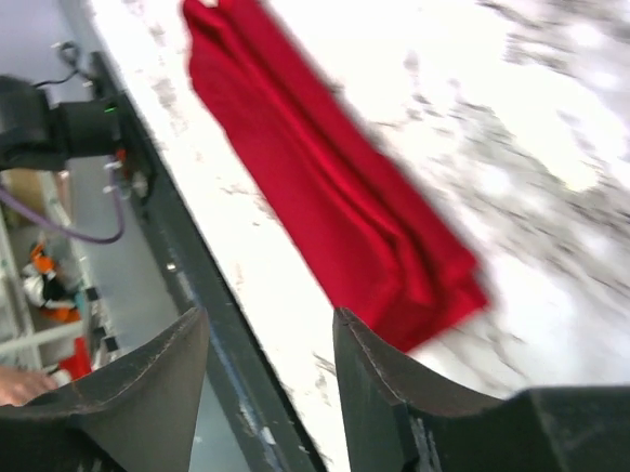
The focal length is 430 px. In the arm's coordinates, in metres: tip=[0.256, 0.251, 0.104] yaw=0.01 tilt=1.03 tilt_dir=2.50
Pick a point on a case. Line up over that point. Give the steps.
Case: at (327, 173)
Where the gripper would land: (394, 276)
Error right in the image ≈ -0.046 m
Error up in the image ≈ 0.039 m
Image right, in the arm's axes = (cos(yaw), sin(yaw)) = (cos(0.01), sin(0.01)) = (1.000, 0.010)
Image up, in the arm's axes = (-sin(yaw), cos(yaw)) = (-0.010, 1.000)
Move = error right * image right + error up * image up = -0.046 * (1.000, 0.010) + 0.039 * (-0.010, 1.000) = (-0.046, 0.039) m
Goal = tip + move = (0.256, 0.251) + (-0.046, 0.039) = (0.210, 0.290) m
Length of the move = sqrt((-0.046)^2 + 0.039^2) = 0.060 m
Already lined up (within 0.02 m)? 0.060 >= 0.02, so no
